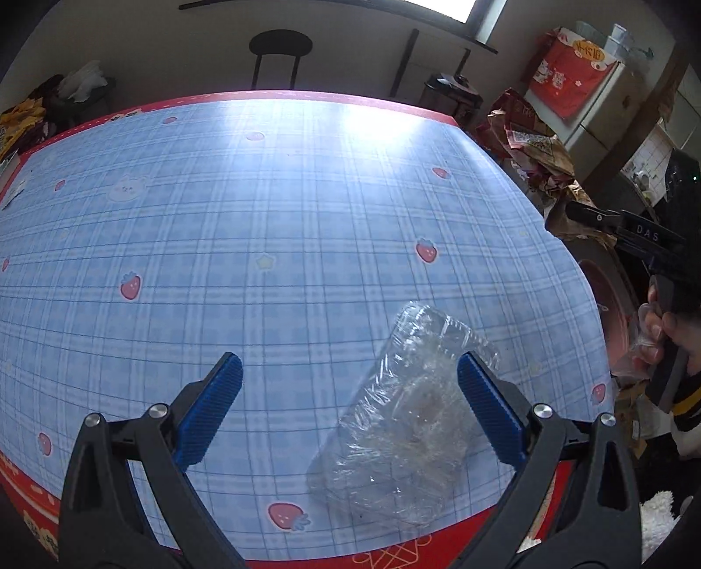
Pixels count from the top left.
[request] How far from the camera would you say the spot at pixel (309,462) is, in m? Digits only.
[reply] 0.161
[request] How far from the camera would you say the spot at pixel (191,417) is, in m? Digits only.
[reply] 0.064
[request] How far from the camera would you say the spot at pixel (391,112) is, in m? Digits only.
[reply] 0.437
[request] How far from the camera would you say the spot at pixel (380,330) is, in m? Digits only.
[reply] 0.225
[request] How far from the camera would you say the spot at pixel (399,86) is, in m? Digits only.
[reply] 1.148
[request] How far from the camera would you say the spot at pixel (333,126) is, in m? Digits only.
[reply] 0.368
